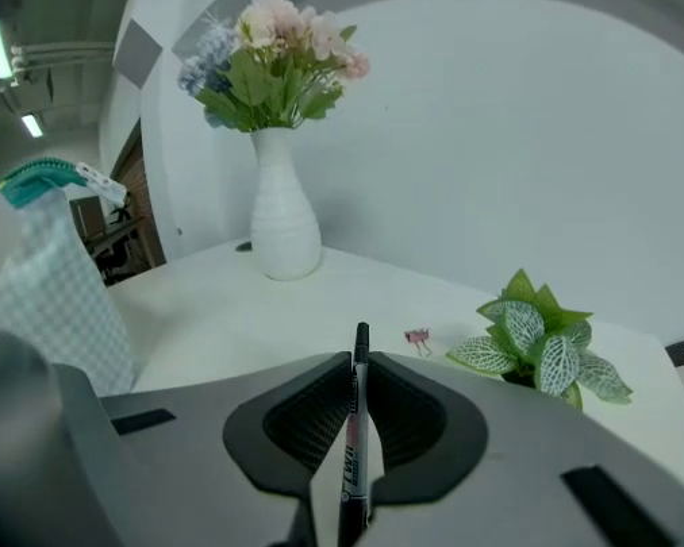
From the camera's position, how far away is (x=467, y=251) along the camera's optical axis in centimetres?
39.7

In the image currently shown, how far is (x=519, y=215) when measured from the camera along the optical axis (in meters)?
0.309

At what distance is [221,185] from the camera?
28.30 inches

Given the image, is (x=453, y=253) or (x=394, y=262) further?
(x=394, y=262)

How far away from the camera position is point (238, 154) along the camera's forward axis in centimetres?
59.7

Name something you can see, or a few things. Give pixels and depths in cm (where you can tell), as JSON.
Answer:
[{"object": "checked pouch", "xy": [52, 280]}, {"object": "pink clip", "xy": [418, 338], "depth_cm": 17.7}]

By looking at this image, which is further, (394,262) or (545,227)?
(394,262)

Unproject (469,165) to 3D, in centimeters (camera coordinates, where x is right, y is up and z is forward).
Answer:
(24.7, 20.8, 31.8)

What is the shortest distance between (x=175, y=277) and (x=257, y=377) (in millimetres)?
366

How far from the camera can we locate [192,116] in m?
0.558

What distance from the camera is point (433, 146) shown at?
1.099 ft

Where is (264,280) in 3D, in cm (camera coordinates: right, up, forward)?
(-11.6, -1.1, 30.0)

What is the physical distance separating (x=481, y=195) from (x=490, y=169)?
54 mm

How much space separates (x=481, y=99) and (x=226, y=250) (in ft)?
1.988

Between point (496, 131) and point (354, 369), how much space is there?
448 millimetres

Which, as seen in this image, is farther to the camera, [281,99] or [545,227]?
[545,227]

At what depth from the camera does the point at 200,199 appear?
700mm

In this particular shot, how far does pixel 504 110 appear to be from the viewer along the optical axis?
23.6 cm
